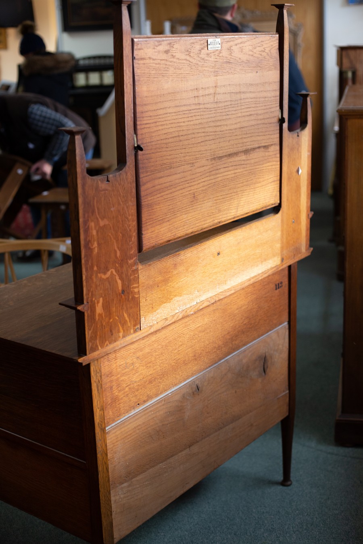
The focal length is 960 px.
the tapered wooden leg located at [292, 380] major axis length	2.6 feet.
